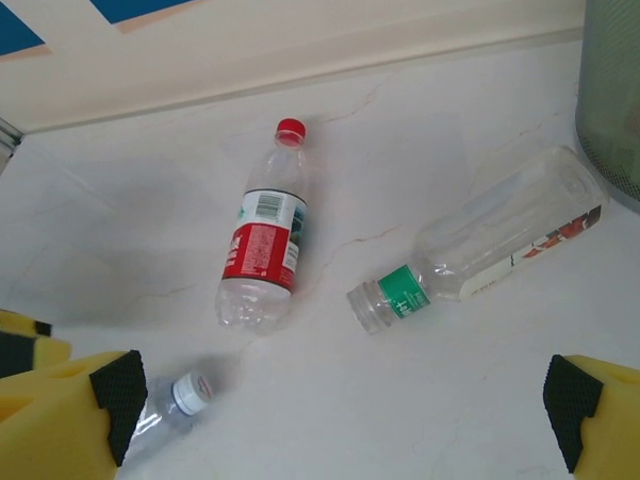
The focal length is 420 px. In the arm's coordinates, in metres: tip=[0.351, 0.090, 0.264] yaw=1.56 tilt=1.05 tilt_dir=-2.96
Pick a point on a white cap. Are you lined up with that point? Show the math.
White cap: at (183, 395)
Where the gripper would land if lowered straight down: (453, 446)
Error right in the picture ≈ -0.216 m
Error up in the picture ≈ 0.040 m
Picture right, in the arm's axes = (cos(yaw), sin(yaw)) = (cos(1.56), sin(1.56)) = (0.011, 1.000)
Picture up, in the arm's axes = (-sin(yaw), cos(yaw)) = (-1.000, 0.011)
Move = error right · picture right + error up · picture up = -0.216 · (0.011, 1.000) + 0.040 · (-1.000, 0.011) = (-0.042, -0.216) m
New position = tip + move = (0.351, 0.090) + (-0.042, -0.216) = (0.309, -0.126) m
Length of the move = √((-0.042)² + (-0.216)²) = 0.220 m
Lined up (within 0.02 m)? 0.220 ≥ 0.02, so no
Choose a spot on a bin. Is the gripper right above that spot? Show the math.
Bin: at (639, 97)
Where the gripper would land if lowered straight down: (453, 446)
Error right in the picture ≈ 0.147 m
Error up in the picture ≈ 0.183 m
Picture right, in the arm's axes = (cos(yaw), sin(yaw)) = (cos(1.56), sin(1.56)) = (0.011, 1.000)
Picture up, in the arm's axes = (-sin(yaw), cos(yaw)) = (-1.000, 0.011)
Move = error right · picture right + error up · picture up = 0.147 · (0.011, 1.000) + 0.183 · (-1.000, 0.011) = (-0.181, 0.149) m
New position = tip + move = (0.351, 0.090) + (-0.181, 0.149) = (0.170, 0.239) m
Length of the move = √((-0.181)² + 0.149²) = 0.234 m
Lined up (within 0.02 m)? 0.234 ≥ 0.02, so no
